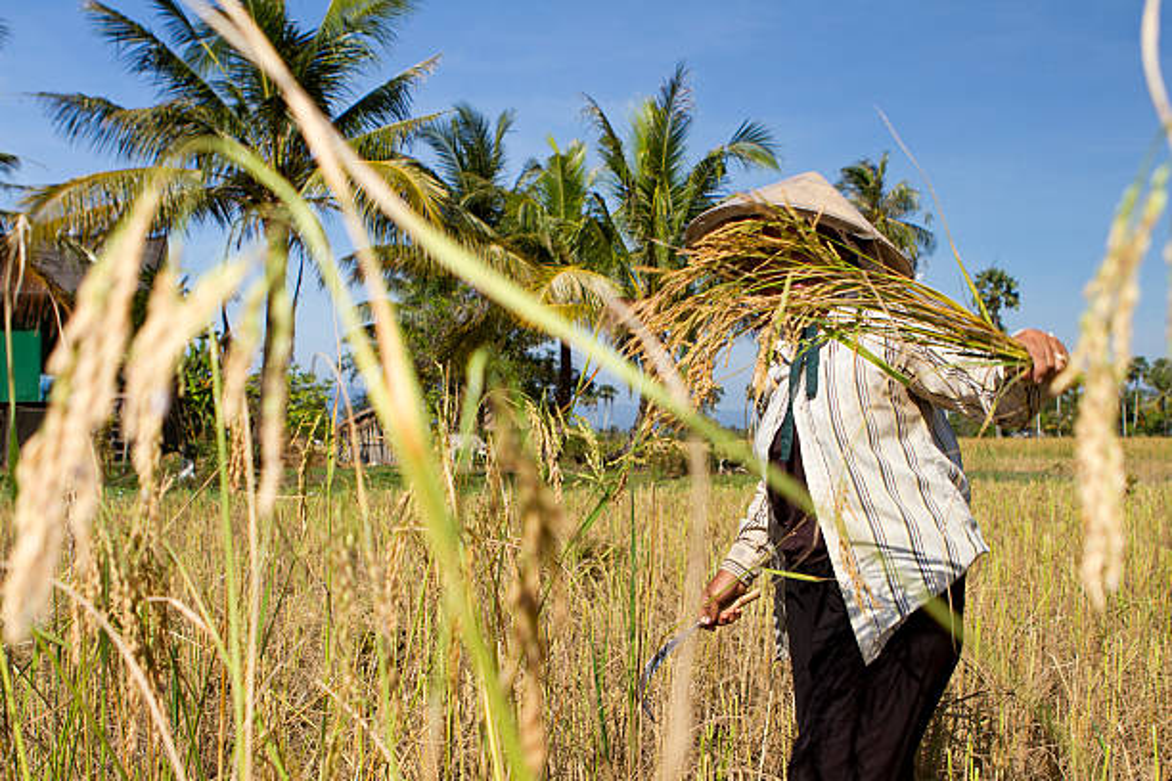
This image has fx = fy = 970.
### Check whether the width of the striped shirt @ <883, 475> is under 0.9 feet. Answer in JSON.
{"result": false}

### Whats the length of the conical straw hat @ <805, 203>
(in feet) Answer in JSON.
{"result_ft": 1.5}

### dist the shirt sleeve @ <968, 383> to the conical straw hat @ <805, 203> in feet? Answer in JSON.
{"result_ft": 1.6}

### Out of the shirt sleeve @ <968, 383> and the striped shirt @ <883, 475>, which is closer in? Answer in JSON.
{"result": "shirt sleeve"}

